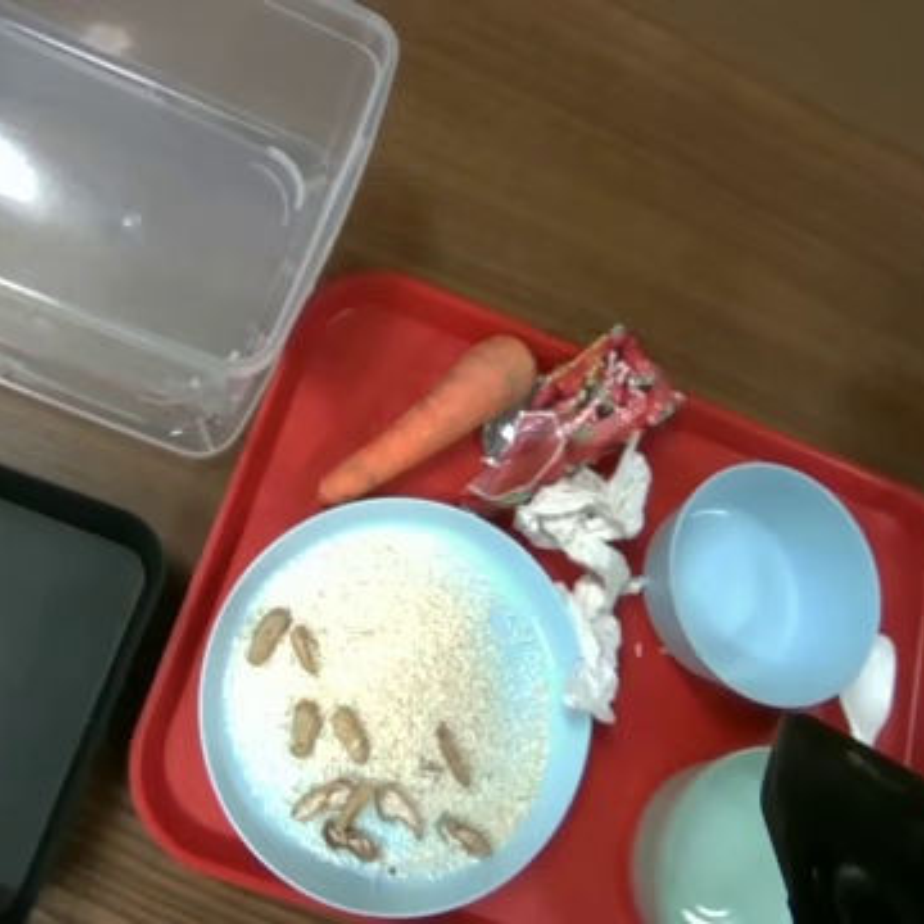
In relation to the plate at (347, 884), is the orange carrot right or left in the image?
right
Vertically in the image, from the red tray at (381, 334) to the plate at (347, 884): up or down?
down
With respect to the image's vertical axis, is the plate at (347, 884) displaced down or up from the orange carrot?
down
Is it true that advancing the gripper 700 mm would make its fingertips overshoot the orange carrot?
yes
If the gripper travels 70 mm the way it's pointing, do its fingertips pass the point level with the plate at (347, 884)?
no
